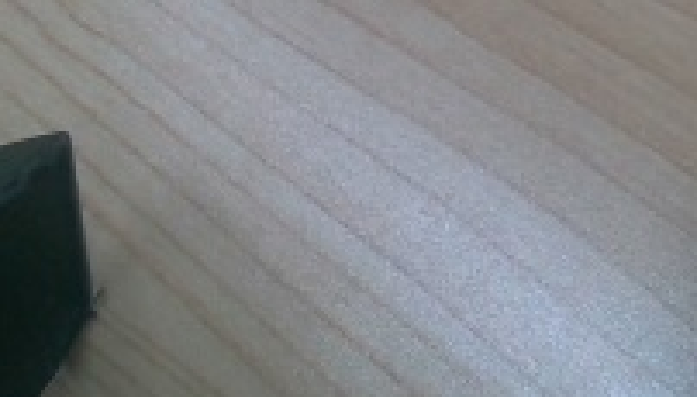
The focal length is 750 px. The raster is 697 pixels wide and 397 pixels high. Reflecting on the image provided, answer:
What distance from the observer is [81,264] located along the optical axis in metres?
0.086

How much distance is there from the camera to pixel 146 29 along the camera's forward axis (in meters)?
0.114

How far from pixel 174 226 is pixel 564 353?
53 mm

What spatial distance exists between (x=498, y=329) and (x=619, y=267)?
0.71 inches

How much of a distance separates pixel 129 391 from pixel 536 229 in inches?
2.18

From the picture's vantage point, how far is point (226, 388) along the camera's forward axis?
0.095m

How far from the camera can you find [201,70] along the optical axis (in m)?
0.110

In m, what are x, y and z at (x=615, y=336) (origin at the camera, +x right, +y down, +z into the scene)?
(0.034, 0.017, 0.094)

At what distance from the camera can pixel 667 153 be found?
0.102 meters

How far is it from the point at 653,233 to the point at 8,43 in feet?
0.320

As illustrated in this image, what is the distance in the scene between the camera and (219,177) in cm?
10.4

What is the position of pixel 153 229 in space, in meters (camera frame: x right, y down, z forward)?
(-0.026, 0.004, 0.103)

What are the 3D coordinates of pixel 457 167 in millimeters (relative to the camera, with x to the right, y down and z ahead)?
(15, -4, 103)

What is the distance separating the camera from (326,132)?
10.6cm

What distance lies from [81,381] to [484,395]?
0.050 metres

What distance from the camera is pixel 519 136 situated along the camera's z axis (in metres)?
0.104

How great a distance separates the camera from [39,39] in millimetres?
114
